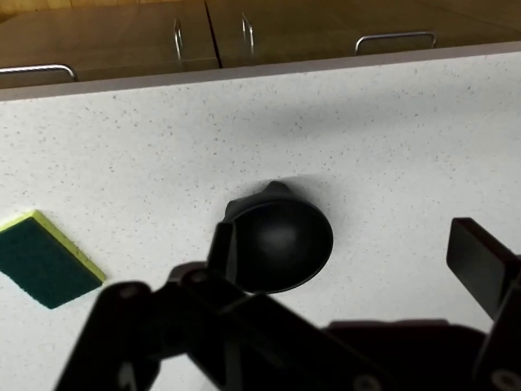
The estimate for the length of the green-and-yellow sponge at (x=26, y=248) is 0.109 m.
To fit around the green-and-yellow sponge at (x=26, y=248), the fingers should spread 0.074 m.
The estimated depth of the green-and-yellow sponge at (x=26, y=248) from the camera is 0.405 m.
